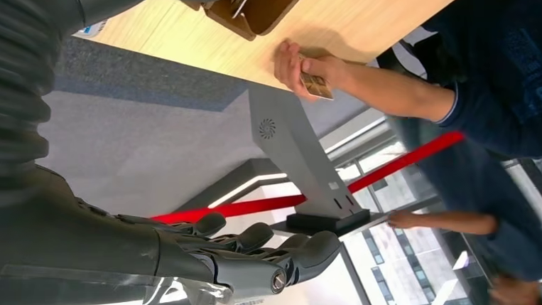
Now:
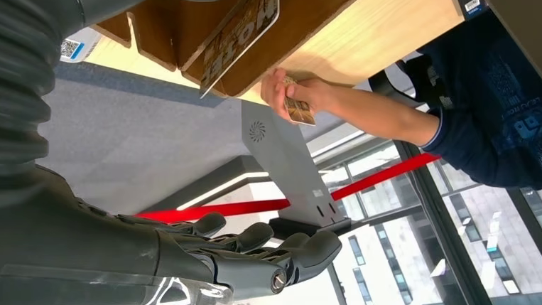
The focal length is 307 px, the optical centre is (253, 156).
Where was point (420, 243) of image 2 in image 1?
[438, 237]
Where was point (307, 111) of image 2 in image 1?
[323, 86]
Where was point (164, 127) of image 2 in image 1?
[173, 135]
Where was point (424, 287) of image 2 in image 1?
[446, 282]
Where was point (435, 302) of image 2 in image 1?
[460, 297]
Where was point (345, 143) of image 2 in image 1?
[355, 139]
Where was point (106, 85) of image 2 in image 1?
[114, 95]
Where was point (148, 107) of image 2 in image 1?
[157, 115]
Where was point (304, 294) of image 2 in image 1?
[324, 296]
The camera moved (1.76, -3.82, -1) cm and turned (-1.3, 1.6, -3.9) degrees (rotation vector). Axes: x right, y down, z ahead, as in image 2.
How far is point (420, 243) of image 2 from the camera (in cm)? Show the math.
Same point in image 1: (438, 237)
Lens distortion: small
Corrected for the turn = (438, 237) rotated by (1.3, -1.6, 3.9) degrees = (420, 240)
Disparity in y = 240 − 243 = -3 px, too small to triangulate
Depth by eye ≈ 346.0 cm
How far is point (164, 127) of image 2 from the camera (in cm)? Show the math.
Same point in image 1: (173, 135)
Lens distortion: small
Corrected for the turn = (173, 135) rotated by (1.3, -1.6, 3.9) degrees = (165, 122)
Disparity in y = 122 − 127 = -5 px, too small to triangulate
Depth by eye ≈ 229.4 cm
